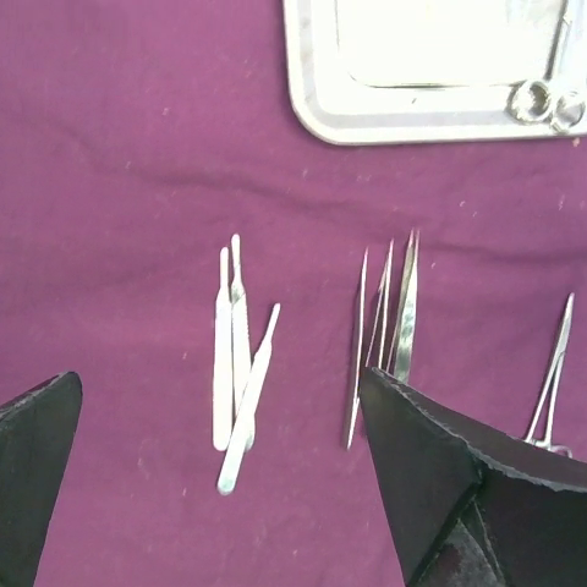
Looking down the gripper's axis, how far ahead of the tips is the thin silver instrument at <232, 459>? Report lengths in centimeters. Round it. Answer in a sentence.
Only counting the approach direction, the thin silver instrument at <232, 459> is forward of the fingertip plane by 5 cm.
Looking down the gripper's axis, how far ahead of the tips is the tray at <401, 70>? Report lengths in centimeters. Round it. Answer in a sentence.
Only counting the approach direction, the tray is forward of the fingertip plane by 23 cm.
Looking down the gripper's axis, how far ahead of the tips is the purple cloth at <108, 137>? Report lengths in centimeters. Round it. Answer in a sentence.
Only counting the approach direction, the purple cloth is forward of the fingertip plane by 17 cm.
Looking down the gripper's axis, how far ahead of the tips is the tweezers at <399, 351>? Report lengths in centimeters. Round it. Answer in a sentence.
Only counting the approach direction, the tweezers at <399, 351> are forward of the fingertip plane by 10 cm.
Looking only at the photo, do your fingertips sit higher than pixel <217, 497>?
Yes.
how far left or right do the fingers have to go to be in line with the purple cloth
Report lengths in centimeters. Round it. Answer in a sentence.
The left/right displacement of the purple cloth relative to the tool tip is 7 cm left.
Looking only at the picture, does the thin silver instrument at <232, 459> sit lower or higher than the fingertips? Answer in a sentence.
In the picture, the thin silver instrument at <232, 459> appears lower than the fingertips.
